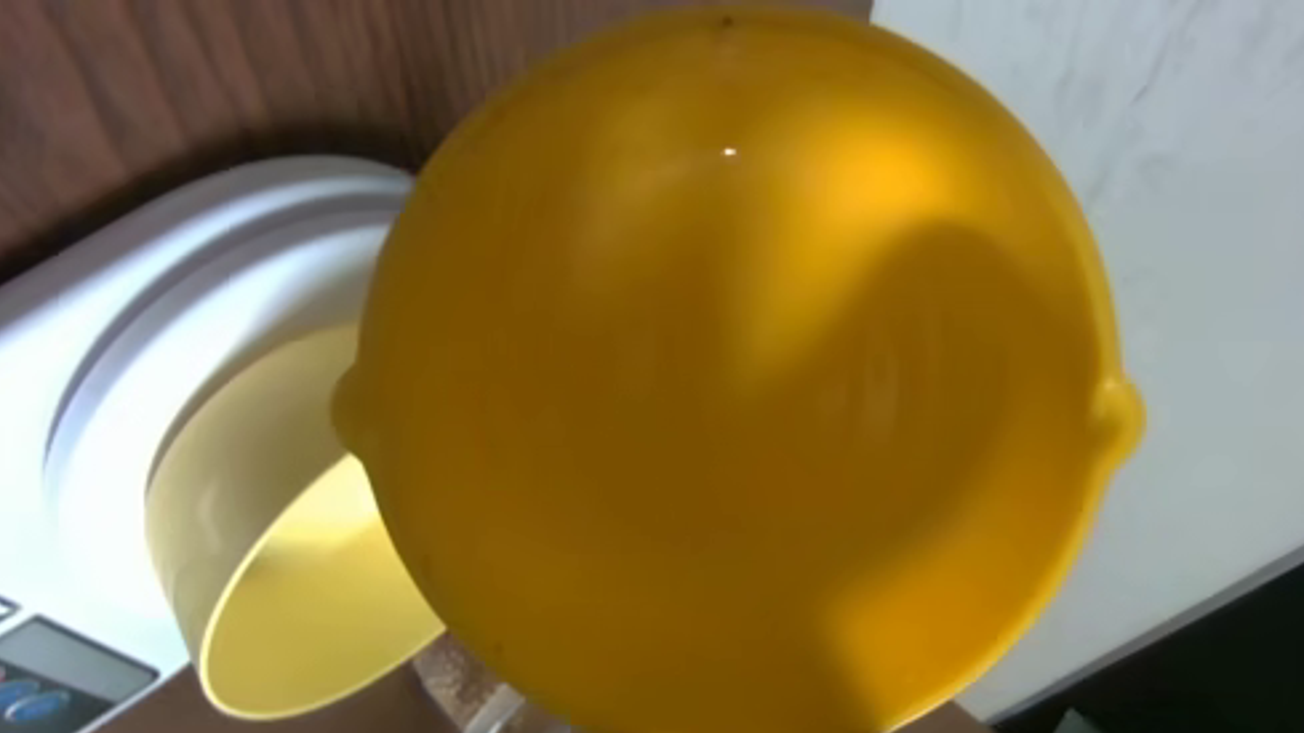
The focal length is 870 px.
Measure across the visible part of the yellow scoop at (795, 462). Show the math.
Physical size ≈ 7.1 cm
Edge pixels: (528, 78), (954, 691)
Size in pixels = √((954 − 528)² + (691 − 78)²) = 746 px
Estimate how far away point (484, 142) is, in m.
0.082
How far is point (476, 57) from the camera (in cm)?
25.9
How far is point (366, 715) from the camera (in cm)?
50.7
